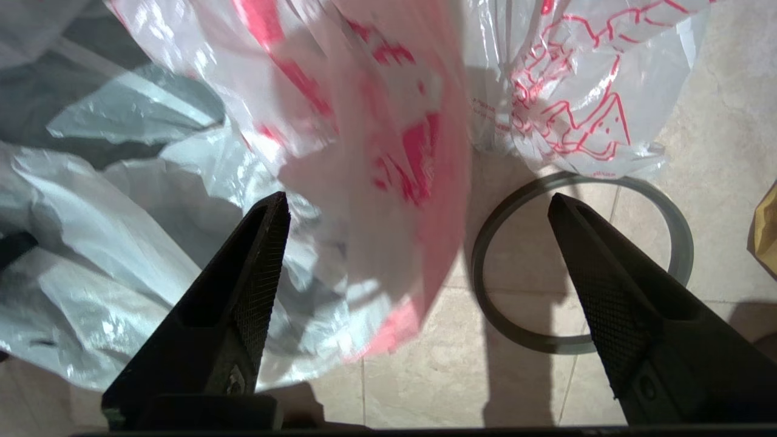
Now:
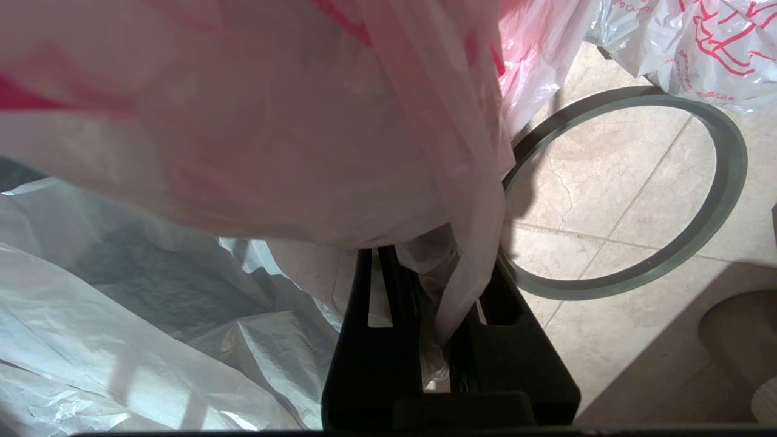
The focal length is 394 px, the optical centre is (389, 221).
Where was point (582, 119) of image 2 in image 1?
[523, 202]
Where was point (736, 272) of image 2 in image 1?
[749, 313]
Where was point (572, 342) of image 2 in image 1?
[604, 398]
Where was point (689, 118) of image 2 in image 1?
[618, 188]
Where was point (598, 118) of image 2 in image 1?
[538, 199]
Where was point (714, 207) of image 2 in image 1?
[679, 254]
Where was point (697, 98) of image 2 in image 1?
[595, 176]
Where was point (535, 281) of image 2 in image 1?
[539, 339]
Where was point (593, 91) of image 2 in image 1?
[526, 181]
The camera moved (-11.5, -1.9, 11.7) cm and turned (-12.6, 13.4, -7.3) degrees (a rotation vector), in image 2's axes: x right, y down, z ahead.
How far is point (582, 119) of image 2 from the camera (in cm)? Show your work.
Same point in image 1: (523, 202)
Lens distortion: small
Without the rotation = (523, 202) rotated by (12.6, -13.4, 7.3) degrees = (435, 127)
Shift in x = 435 − 582 = -147 px
Pixels from centre = 435 − 389 = 46 px
Depth = (focal length × move right − pixels from centre × move ahead) / shift = (394 × (-11.5) − 46 × 11.7) / (-147) = (-4531 − 538.2) / (-147) = -5069.2 / (-147) = 34.5 cm
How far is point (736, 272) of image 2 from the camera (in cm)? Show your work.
Same point in image 1: (749, 313)
Lens distortion: small
Without the rotation = (749, 313) rotated by (12.6, -13.4, 7.3) degrees = (593, 249)
Shift in x = 593 − 736 = -143 px
Pixels from centre = 593 − 389 = 204 px
Depth = (focal length × move right − pixels from centre × move ahead) / shift = (394 × (-11.5) − 204 × 11.7) / (-143) = (-4531 − 2386.8) / (-143) = -6917.8 / (-143) = 48.4 cm
